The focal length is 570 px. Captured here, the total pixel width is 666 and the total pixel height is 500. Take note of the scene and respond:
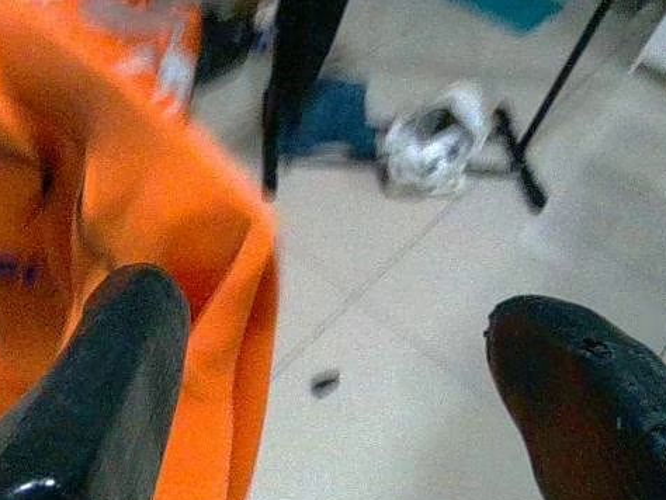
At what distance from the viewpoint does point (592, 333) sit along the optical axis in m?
0.080

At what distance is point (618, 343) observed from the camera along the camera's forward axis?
77 millimetres

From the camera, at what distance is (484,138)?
1.305 metres

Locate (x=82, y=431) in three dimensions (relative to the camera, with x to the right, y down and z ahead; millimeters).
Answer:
(-26, 19, 57)

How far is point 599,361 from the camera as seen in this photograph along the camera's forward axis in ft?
0.243

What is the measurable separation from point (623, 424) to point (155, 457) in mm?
60

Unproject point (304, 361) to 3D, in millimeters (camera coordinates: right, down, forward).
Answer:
(-52, 203, 1012)

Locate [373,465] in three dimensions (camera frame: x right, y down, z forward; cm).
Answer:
(6.6, 35.6, 92.0)

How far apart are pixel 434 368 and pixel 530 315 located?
0.970 meters

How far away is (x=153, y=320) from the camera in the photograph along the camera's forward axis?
8.0 centimetres

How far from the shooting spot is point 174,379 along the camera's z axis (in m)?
0.088

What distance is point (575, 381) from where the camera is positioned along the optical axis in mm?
77

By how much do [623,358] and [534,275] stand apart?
115.6 cm

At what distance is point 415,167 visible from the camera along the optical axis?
121.9 centimetres

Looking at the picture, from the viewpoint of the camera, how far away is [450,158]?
127.9cm
